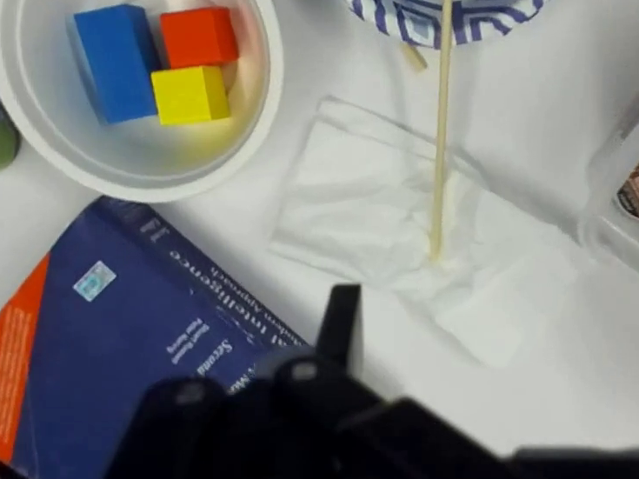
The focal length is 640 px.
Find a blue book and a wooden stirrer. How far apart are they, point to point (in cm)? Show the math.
Blue book: pixel (138, 355), depth: about 39.4 cm
Wooden stirrer: pixel (442, 123), depth: about 37.3 cm
Difference across the image: about 23.3 cm
Depth difference = 39.4 - 37.3 = 2.1 cm
Straight-line distance = sqrt(difference across the image^2 + depth difference^2) = sqrt(23.3^2 + 2.1^2) = 23.4 cm
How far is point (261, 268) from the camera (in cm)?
42.1
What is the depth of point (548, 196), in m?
0.410
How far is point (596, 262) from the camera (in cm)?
42.0
